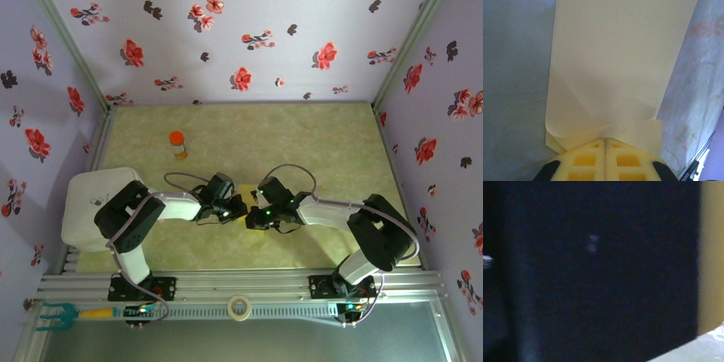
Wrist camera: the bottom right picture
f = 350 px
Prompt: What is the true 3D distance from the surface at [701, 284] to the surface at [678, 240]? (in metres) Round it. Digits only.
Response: 0.01

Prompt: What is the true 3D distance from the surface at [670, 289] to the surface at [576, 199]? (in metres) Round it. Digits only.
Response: 0.02

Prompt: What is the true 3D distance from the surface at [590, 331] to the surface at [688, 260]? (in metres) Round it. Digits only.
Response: 0.02

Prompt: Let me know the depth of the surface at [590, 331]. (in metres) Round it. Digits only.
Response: 0.06

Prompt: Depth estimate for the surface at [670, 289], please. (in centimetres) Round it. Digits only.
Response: 6

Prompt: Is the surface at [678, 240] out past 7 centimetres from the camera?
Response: no

